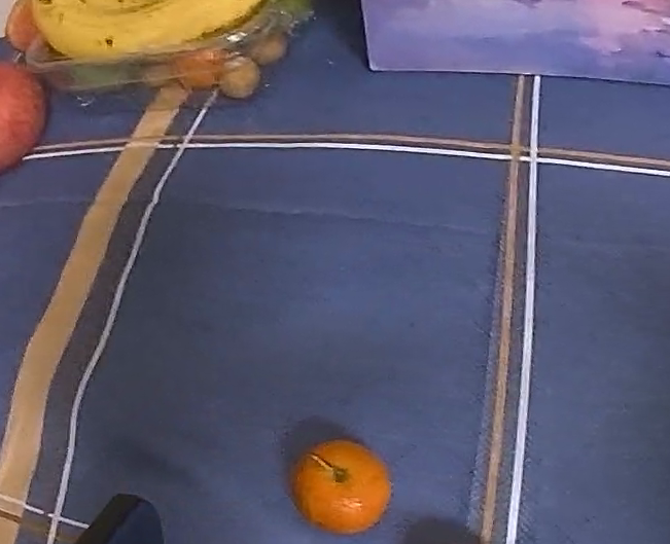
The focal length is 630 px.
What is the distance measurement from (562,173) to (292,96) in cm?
16.8

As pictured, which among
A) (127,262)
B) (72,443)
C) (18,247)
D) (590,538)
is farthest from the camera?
(18,247)

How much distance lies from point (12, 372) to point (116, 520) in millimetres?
255

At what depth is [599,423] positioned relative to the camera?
231 millimetres

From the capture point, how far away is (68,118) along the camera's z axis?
1.375ft

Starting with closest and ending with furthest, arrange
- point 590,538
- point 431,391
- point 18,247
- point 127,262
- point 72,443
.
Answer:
1. point 590,538
2. point 431,391
3. point 72,443
4. point 127,262
5. point 18,247

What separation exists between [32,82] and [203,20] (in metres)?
0.142

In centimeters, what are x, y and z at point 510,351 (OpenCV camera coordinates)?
(7.3, 3.3, 25.6)

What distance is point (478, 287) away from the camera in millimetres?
275

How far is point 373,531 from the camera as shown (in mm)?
229

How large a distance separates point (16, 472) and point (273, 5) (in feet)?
0.959

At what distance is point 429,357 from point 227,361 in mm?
91

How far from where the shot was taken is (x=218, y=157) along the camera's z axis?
13.97 inches

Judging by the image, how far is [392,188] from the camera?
12.41 inches

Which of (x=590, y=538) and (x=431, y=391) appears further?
(x=431, y=391)

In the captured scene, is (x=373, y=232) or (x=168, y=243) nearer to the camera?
(x=373, y=232)

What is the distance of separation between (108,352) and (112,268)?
0.050 m

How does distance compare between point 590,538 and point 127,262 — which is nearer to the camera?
point 590,538

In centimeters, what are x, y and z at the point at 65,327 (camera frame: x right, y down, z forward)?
(-14.3, 2.7, 31.2)

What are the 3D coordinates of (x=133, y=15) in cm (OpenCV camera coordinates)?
(-12.7, -15.7, 35.4)

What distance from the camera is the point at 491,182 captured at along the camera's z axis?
0.999 ft

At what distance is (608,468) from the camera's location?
8.70 inches

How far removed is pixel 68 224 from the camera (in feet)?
1.160
